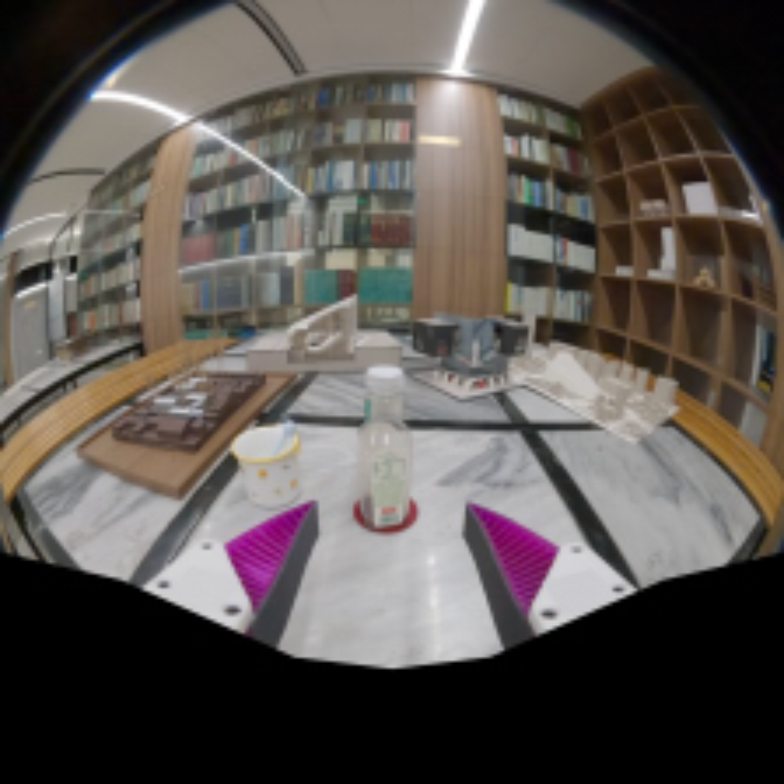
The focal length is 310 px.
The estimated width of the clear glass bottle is 0.058 meters.
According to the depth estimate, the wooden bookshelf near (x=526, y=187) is 2.000 meters from the camera.
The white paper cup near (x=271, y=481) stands 0.092 meters high.
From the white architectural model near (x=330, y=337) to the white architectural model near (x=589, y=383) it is 0.892 meters.
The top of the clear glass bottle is 0.209 meters above the table.
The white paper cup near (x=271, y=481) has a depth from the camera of 0.381 meters.
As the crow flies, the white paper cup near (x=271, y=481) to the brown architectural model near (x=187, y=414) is 0.338 meters.
